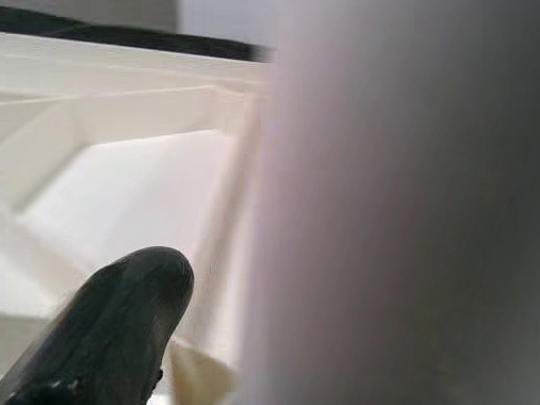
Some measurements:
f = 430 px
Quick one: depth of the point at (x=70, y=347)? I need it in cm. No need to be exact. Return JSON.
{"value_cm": 6}

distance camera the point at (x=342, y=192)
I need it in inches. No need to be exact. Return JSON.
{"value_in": 3}

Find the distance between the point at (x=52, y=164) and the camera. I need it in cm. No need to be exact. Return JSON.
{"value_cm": 24}

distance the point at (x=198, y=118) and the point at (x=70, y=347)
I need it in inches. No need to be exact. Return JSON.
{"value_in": 10}

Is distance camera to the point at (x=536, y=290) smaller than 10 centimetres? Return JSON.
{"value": true}

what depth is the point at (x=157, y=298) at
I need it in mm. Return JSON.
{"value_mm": 78}

